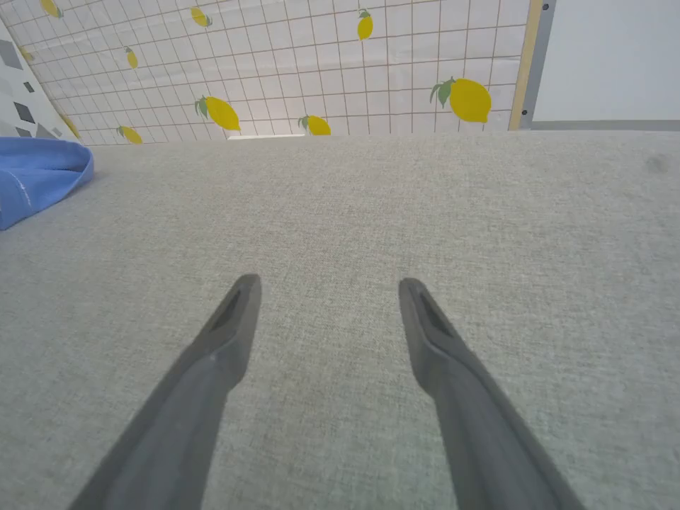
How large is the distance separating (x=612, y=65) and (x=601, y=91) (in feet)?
0.17

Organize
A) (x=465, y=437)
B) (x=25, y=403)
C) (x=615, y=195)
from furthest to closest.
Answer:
(x=615, y=195) → (x=25, y=403) → (x=465, y=437)

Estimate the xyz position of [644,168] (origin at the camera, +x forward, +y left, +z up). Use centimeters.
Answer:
(21.6, -18.3, 5.2)

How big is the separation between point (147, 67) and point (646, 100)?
1103 millimetres

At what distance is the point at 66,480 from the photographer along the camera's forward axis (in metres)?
0.12

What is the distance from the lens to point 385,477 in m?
0.11

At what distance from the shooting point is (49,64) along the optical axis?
83.7 centimetres

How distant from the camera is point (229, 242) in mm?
199

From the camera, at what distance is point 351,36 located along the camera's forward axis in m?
0.64

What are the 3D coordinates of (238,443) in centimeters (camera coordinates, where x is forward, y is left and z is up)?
(11.9, 3.5, -6.6)

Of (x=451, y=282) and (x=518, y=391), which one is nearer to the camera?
(x=518, y=391)

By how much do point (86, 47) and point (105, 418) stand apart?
1.01 m

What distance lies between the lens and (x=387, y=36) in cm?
63.1

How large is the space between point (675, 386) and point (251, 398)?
5.70 inches

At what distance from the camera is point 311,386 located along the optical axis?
13.1 centimetres

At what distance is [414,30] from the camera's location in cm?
61.5

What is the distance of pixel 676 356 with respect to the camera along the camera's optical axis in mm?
124

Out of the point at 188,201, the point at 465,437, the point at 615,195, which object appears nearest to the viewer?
the point at 465,437

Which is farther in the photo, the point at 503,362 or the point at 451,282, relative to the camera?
the point at 451,282

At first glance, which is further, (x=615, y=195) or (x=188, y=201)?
(x=188, y=201)

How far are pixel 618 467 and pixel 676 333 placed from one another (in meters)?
0.06

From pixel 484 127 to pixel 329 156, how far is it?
0.55 m

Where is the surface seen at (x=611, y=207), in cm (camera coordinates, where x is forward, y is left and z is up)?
(18.8, -14.2, 2.5)
